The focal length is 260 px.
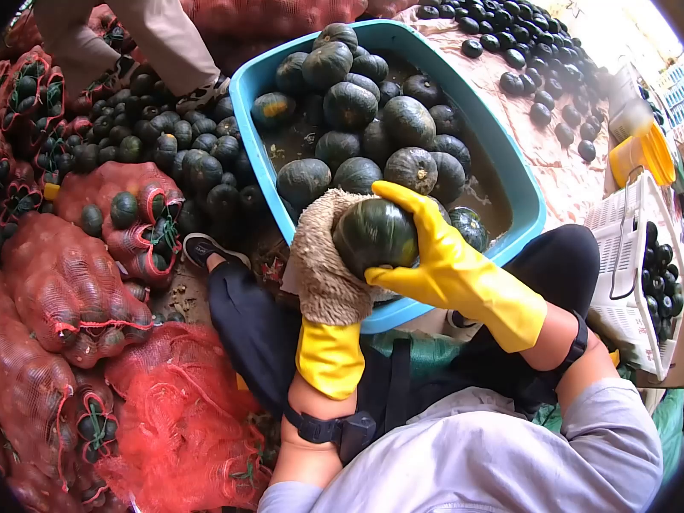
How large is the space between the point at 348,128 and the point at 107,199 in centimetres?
69.9

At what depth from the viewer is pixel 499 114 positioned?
70.3cm

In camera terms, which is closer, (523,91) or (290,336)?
(290,336)

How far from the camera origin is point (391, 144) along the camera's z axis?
1.229ft

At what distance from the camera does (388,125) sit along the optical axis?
365 millimetres

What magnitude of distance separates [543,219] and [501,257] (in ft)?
0.409

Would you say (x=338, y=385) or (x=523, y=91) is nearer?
(x=338, y=385)

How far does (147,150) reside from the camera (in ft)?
1.973

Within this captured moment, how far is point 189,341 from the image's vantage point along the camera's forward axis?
65.0 centimetres

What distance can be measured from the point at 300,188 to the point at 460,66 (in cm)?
86.6

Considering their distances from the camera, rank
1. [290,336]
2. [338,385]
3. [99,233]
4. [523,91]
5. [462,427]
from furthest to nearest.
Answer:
[523,91], [99,233], [290,336], [338,385], [462,427]

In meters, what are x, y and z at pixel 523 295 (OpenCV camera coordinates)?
(0.197, 0.043, 0.234)

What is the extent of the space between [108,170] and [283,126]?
2.031 ft

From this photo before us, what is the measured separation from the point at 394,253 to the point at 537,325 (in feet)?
0.595

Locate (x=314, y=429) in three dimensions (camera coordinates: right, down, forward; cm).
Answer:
(-3.1, 20.2, 25.8)

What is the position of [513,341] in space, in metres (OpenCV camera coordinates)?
(0.186, 0.092, 0.231)

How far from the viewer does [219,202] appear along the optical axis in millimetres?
603

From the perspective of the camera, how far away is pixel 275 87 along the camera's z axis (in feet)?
1.527

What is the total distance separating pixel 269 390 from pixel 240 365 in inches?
2.03

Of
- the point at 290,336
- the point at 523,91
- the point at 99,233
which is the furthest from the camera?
the point at 523,91

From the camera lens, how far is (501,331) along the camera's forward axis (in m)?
0.235

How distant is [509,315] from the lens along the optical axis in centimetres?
22.5

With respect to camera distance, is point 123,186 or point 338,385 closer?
point 338,385
